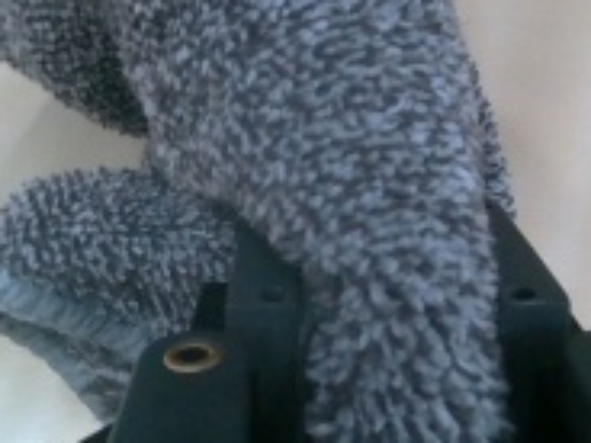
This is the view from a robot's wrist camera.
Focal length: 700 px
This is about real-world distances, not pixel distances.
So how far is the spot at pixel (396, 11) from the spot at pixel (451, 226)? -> 3.1 centimeters
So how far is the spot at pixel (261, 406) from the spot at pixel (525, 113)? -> 14.8 centimeters
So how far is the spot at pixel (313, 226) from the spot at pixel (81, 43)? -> 8.4 centimeters
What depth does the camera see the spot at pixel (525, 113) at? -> 19.5 centimeters
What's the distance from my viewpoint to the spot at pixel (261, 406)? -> 7.3 centimeters
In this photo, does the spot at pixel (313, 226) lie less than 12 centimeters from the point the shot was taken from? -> Yes
